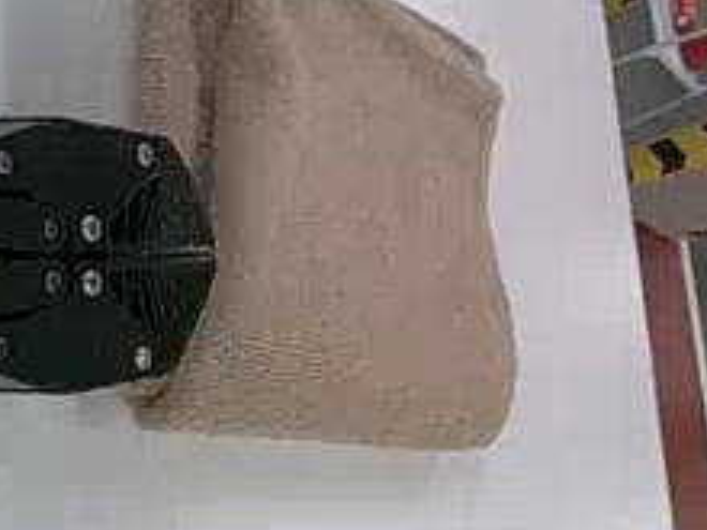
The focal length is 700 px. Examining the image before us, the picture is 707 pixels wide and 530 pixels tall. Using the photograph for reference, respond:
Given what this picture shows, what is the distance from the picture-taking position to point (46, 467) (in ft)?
0.738

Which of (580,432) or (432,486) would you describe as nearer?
(432,486)

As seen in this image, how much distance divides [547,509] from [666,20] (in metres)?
1.864

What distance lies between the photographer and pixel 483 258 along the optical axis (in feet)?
1.129

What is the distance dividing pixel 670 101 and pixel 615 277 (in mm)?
1834

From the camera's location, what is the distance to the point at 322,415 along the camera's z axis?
0.262 metres

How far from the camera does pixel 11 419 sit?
0.222 metres

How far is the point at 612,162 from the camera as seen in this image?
0.559 metres

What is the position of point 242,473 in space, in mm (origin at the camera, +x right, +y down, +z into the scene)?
(-40, 78, 268)

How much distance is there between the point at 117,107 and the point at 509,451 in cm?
25.9

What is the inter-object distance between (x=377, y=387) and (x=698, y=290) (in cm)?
316.5

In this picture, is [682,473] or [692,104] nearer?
[692,104]

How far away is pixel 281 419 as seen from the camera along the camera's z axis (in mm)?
253

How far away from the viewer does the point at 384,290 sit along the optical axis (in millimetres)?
289

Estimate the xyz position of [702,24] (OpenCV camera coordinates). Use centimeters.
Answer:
(111.3, -77.3, 208.6)

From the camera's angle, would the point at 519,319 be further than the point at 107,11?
Yes

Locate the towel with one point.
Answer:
[367, 213]

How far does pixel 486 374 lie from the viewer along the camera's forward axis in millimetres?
320
